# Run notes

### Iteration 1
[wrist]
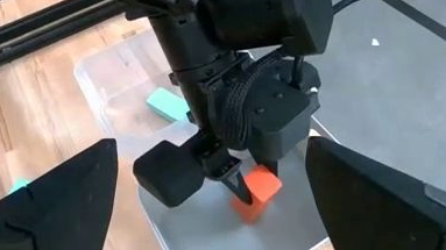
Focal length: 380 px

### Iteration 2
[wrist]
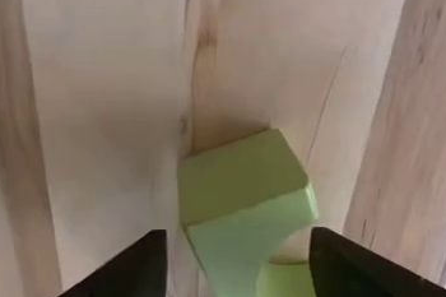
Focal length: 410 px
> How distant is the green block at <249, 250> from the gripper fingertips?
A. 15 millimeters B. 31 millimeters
A
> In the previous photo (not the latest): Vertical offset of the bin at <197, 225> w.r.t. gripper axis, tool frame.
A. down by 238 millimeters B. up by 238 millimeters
A
